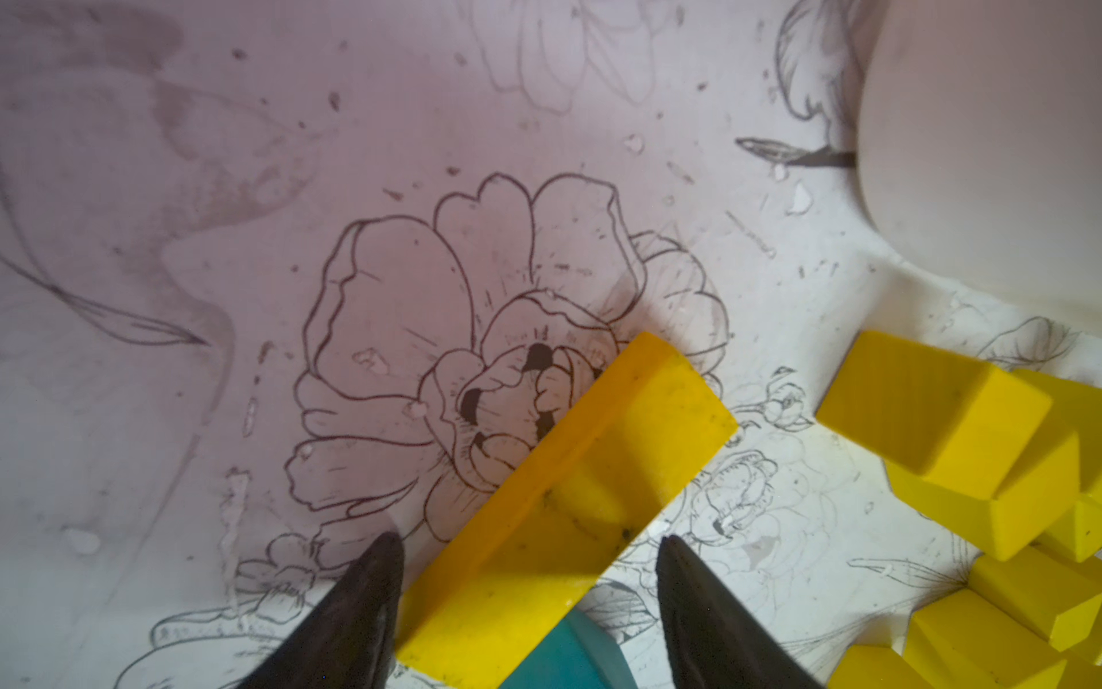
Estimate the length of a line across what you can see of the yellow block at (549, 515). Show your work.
Physical size: about 3.1 cm
Opposite edges: (508, 478), (606, 567)
Apparent size = sqrt((606 - 508)^2 + (567 - 478)^2) = 132 px
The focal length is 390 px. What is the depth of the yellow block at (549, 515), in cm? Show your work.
Distance from the camera = focal length * physical size / apparent size = 390 * 3.1 / 132 = 9.2 cm
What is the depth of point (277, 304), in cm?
7.6
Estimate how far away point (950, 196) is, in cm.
7.5
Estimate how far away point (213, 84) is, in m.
0.065
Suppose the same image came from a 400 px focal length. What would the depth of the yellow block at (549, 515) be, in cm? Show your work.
Distance from the camera = focal length * physical size / apparent size = 400 * 3.1 / 132 = 9.4 cm
